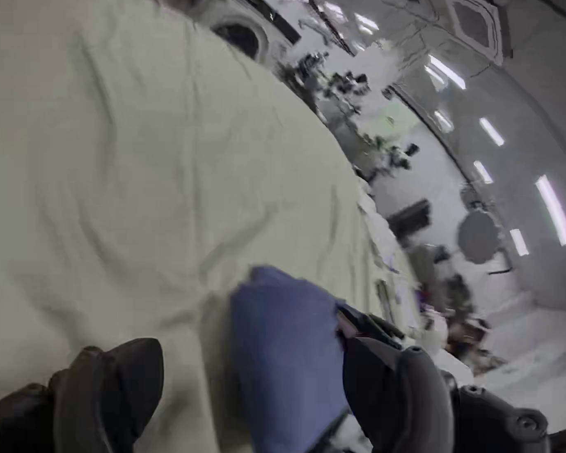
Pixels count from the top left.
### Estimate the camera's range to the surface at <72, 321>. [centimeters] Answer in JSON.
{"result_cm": 8.0}

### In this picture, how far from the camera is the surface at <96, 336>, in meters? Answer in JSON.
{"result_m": 0.088}

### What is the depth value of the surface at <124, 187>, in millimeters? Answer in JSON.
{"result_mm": 142}

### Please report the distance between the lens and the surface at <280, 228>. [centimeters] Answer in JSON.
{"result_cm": 30.2}

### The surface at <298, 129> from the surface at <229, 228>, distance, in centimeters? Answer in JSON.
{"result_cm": 51.5}

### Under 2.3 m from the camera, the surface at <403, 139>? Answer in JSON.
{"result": false}

